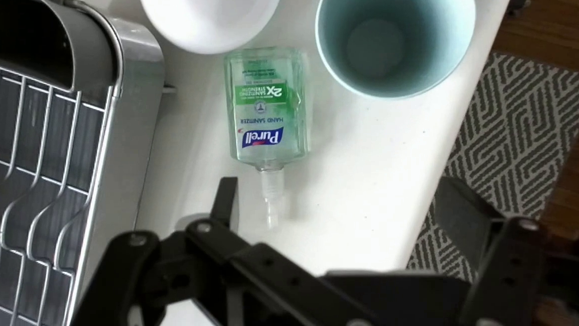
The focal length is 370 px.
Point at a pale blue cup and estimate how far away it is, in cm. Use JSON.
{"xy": [397, 25], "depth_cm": 32.5}
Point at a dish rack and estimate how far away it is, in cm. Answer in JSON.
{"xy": [131, 125], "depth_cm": 29.4}
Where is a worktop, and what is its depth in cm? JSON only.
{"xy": [362, 180], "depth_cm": 35.5}
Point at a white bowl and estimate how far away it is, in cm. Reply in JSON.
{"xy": [211, 4], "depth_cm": 35.9}
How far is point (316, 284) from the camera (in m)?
0.08
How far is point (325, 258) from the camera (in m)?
0.37
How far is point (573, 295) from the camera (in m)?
0.11
